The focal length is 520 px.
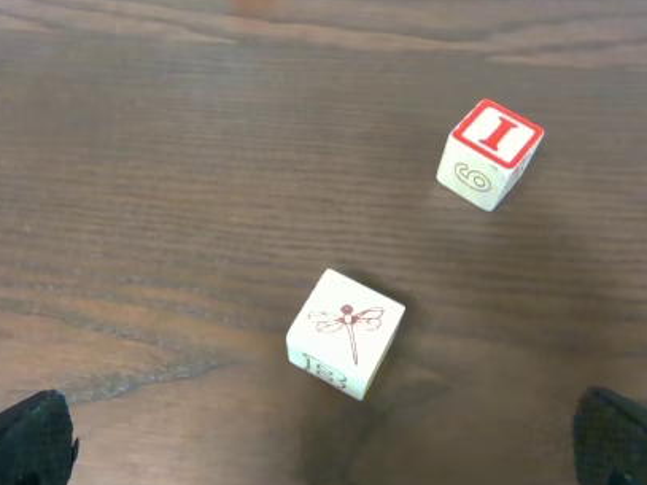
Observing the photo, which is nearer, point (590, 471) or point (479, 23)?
point (590, 471)

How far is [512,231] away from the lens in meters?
0.23

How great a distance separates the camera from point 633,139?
25.5cm

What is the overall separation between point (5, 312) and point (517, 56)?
0.919 ft

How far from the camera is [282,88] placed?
0.882ft

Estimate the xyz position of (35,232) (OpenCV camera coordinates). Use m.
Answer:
(-0.125, -0.004, 0.221)

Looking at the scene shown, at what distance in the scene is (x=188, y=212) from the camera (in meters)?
0.23

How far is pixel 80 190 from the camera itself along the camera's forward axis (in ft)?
0.77

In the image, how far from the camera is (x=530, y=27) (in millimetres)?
298

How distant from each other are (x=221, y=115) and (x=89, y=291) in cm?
10.7

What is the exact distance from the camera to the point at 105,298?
0.21m

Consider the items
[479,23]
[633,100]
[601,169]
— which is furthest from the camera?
[479,23]

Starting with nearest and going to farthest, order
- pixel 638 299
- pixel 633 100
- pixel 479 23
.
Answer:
1. pixel 638 299
2. pixel 633 100
3. pixel 479 23

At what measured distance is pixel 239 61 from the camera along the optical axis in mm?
279

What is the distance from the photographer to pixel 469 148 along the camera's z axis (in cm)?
21.1

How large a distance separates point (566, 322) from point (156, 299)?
163 mm

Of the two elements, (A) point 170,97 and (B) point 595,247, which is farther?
(A) point 170,97

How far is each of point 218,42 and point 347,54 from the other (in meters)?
0.07

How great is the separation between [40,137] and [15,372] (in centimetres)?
11.9

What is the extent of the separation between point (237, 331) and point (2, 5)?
25.7 centimetres

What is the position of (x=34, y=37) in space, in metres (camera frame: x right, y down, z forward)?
(-0.164, -0.116, 0.287)

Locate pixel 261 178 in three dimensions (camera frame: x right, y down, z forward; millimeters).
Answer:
(-29, -29, 238)

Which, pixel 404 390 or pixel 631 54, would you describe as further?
pixel 631 54
